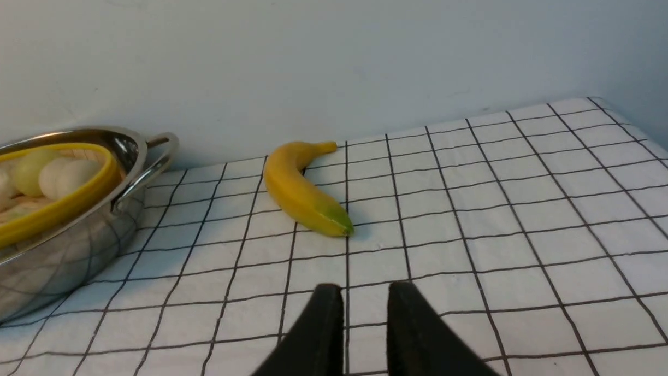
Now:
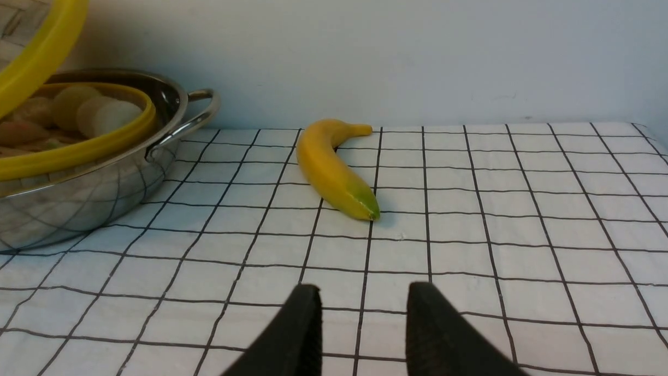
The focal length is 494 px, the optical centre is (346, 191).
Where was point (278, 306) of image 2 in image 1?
[264, 338]
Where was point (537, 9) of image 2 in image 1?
[475, 3]
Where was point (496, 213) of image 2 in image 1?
[467, 208]
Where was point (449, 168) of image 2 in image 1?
[417, 170]
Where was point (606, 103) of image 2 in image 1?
[558, 83]
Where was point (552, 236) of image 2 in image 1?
[524, 222]
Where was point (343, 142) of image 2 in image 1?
[310, 162]
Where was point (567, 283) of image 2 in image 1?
[545, 267]
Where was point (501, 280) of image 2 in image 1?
[480, 274]
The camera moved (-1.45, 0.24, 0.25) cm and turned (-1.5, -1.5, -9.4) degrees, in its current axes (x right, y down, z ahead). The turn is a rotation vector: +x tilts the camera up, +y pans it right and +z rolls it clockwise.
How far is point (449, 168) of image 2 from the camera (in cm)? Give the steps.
Match in image 1: (417, 170)
Lens distortion: small
Without the rotation = (417, 170) rotated by (1.5, 1.5, 9.4) degrees = (434, 170)
Parallax in x = 434 − 449 = -15 px
Pixels from centre = 434 − 346 = 88 px
Depth = (focal length × move right − pixels from centre × move ahead) / parallax = (494 × (-1.45) − 88 × 0.25) / (-15) = (-716.3 − 22) / (-15) = -738.3 / (-15) = 49.2 cm
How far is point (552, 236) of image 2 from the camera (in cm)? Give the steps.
Match in image 1: (524, 222)
Lens distortion: small
Without the rotation = (524, 222) rotated by (1.5, 1.5, 9.4) degrees = (532, 239)
Parallax in x = 532 − 552 = -20 px
Pixels from centre = 532 − 346 = 186 px
Depth = (focal length × move right − pixels from centre × move ahead) / parallax = (494 × (-1.45) − 186 × 0.25) / (-20) = (-716.3 − 46.5) / (-20) = -762.8 / (-20) = 38.1 cm
